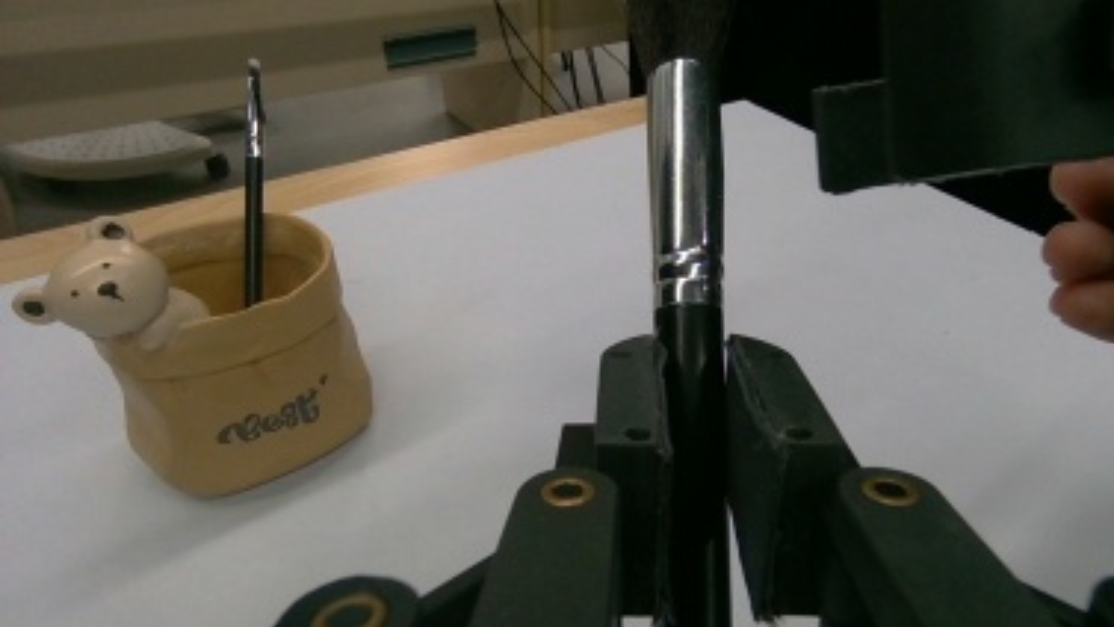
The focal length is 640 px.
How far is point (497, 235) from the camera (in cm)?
38.7
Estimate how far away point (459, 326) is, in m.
0.32
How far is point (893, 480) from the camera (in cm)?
6.9
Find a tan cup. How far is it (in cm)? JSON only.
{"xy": [246, 397], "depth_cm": 21.4}
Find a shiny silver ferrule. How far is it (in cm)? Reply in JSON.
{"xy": [684, 140], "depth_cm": 9.6}
